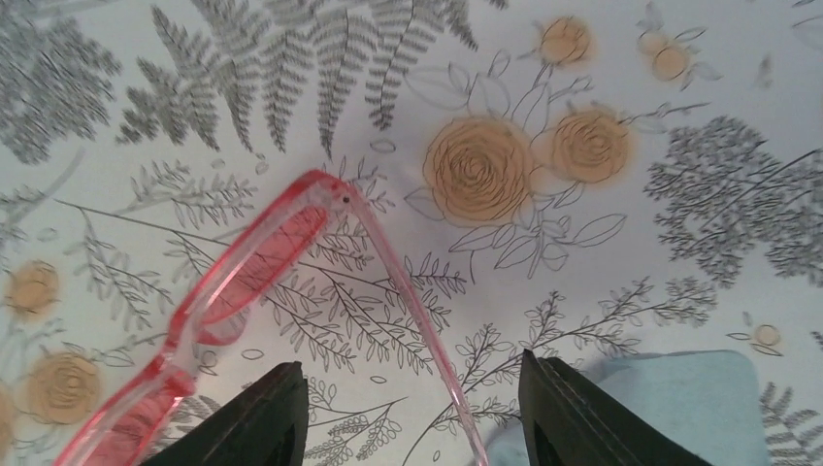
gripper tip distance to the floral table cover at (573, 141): 105 mm
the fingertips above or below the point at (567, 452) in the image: above
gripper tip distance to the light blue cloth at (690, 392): 110 mm
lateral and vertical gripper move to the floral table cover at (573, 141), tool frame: right: 54 mm; up: 38 mm
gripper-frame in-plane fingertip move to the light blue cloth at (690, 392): right: 95 mm; down: 40 mm
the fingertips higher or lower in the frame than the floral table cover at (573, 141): lower
